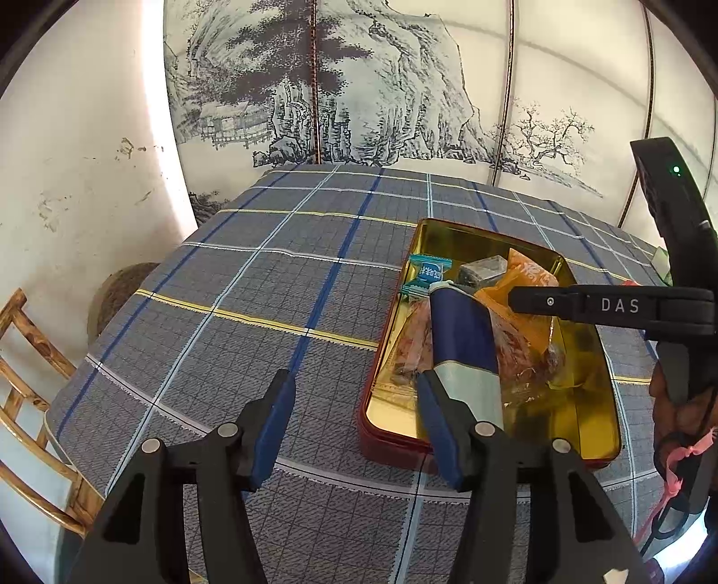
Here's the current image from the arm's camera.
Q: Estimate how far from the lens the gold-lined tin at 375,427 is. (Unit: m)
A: 0.125 meters.
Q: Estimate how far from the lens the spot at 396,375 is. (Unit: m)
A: 0.197 meters.
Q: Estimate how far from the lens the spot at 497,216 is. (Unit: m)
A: 0.417 meters.
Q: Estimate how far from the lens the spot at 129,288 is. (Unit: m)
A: 0.620 meters.
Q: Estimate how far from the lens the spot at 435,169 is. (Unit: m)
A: 0.660 meters.
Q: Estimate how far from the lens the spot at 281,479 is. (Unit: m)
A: 0.143 meters.
